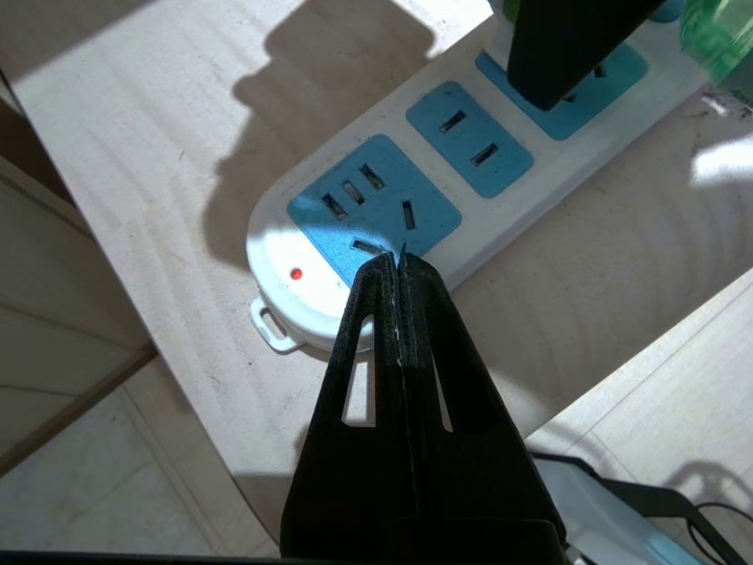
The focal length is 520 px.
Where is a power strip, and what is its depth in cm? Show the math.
Pixel: (514, 197)
Edge pixels: (406, 82), (521, 233)
Span in pixels = sqrt((521 - 406)**2 + (233 - 82)**2) = 190 px
Real span ~ 5.6 cm
Depth = focal length * real span / span in pixels = 520 * 5.6 / 190 = 15.3 cm
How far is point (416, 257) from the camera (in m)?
0.13
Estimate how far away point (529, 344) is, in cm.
15.9
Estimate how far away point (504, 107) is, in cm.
14.7
